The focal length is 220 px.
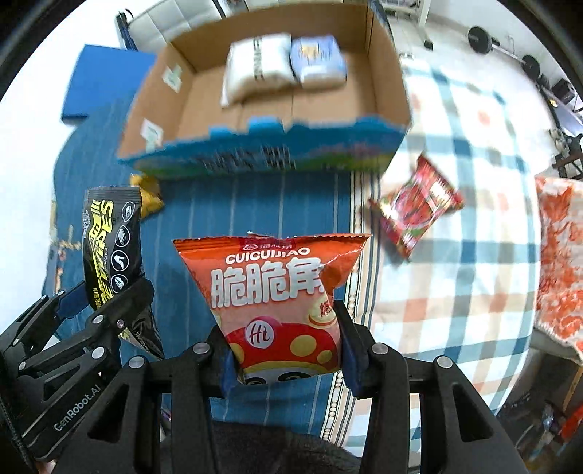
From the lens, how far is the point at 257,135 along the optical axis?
0.202m

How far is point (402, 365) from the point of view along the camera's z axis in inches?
2.42

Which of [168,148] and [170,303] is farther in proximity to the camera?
[170,303]

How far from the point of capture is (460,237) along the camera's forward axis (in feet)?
0.835

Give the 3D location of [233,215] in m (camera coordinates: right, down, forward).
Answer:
(-0.078, -0.049, 0.314)

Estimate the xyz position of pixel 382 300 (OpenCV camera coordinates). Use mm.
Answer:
(126, 67, 274)

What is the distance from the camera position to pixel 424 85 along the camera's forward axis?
0.267 m

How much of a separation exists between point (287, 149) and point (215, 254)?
7.16 inches

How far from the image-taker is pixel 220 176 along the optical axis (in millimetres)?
320

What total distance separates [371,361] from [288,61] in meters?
0.410

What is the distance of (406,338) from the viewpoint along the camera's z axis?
264 millimetres

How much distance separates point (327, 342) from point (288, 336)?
1.6 centimetres

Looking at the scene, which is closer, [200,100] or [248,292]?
[248,292]

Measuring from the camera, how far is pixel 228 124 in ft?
1.063

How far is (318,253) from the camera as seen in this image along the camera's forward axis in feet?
0.299

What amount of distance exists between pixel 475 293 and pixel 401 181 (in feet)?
0.673

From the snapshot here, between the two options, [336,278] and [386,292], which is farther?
[386,292]
